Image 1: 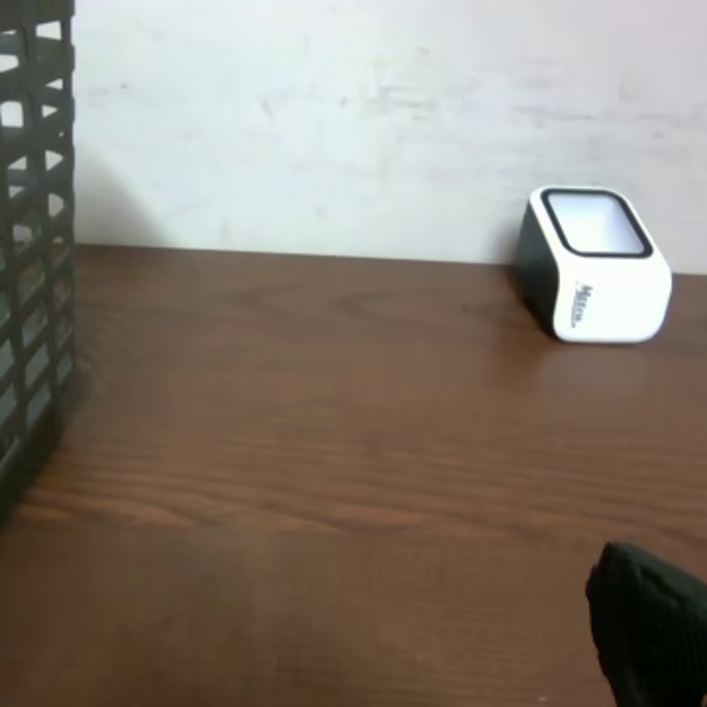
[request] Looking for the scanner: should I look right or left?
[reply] Right
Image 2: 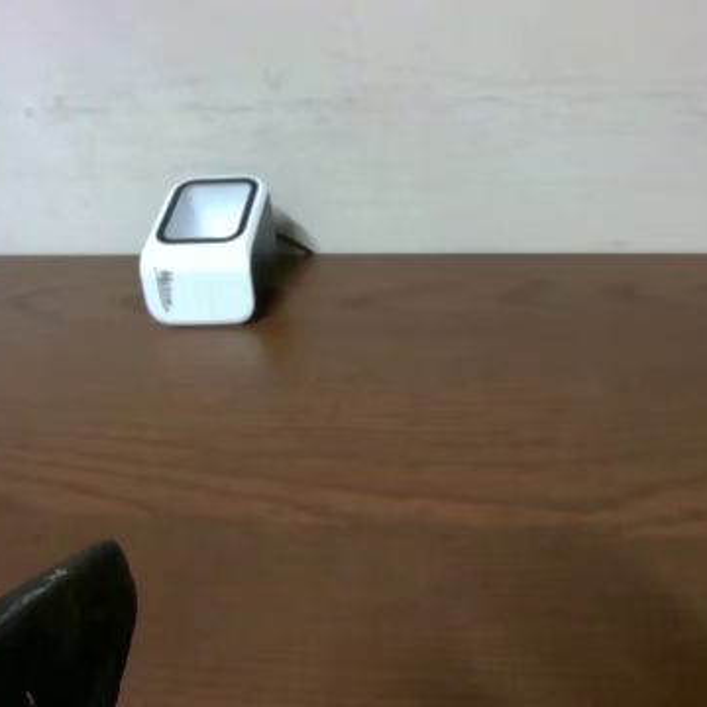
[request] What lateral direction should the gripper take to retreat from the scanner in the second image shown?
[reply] Right
